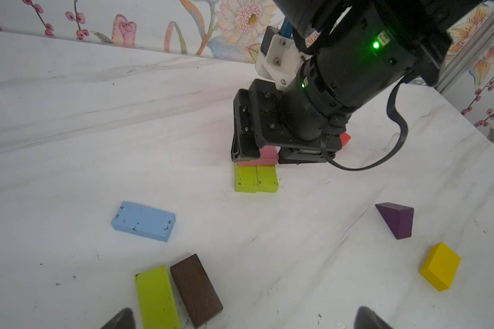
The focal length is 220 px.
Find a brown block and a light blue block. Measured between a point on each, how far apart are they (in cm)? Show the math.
Brown block: pixel (201, 301), depth ~ 21.5 cm
Light blue block: pixel (137, 219), depth ~ 24.8 cm
Offset in the image plane ~ 10.4 cm
Depth offset = 24.8 - 21.5 = 3.3 cm
Distance = sqrt(offset in the image plane**2 + depth offset**2) = sqrt(10.4**2 + 3.3**2) = 10.9 cm
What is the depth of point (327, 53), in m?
0.165
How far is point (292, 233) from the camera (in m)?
0.296
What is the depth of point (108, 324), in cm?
8.2
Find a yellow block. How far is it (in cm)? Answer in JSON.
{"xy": [438, 270], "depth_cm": 29.1}
